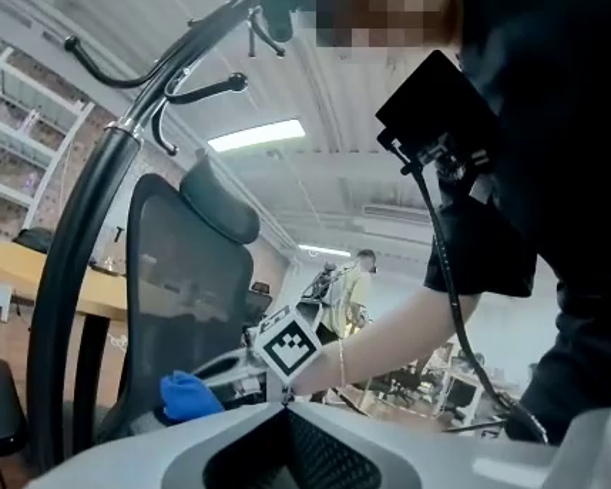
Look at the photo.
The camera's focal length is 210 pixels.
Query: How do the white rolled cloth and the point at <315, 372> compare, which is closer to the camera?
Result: white rolled cloth not visible
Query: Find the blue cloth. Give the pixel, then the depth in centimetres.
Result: <187, 395>, 18.5 cm
